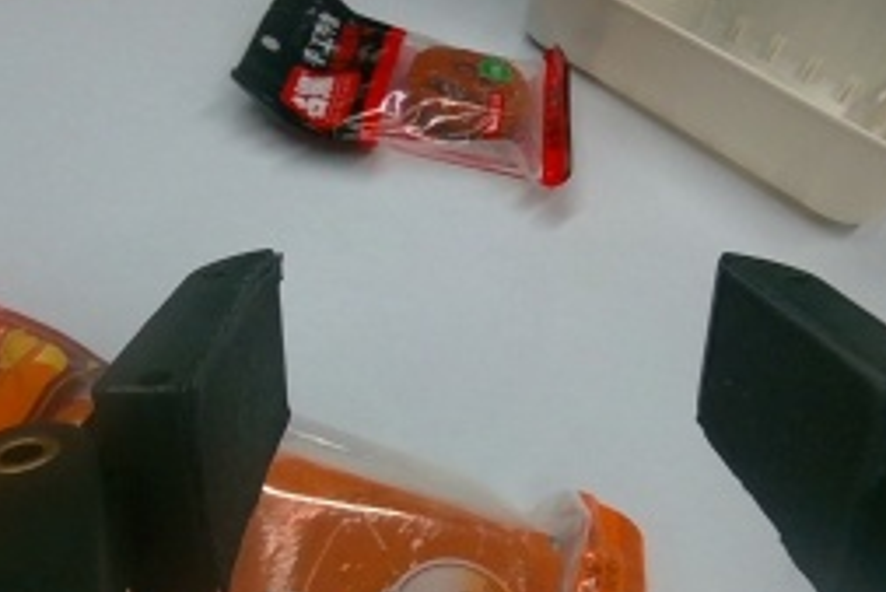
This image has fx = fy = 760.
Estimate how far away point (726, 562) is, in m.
0.242
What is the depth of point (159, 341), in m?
0.084
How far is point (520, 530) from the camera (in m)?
0.217
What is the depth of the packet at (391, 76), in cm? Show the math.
True size ≈ 15.2 cm
Opposite edges: (257, 32), (569, 136)
Size in the image = sqrt((569 - 257)^2 + (136 - 32)^2) = 329 px
Distance from the camera = focal length * true size / size in the image = 760 * 15.2 / 329 = 35.1 cm
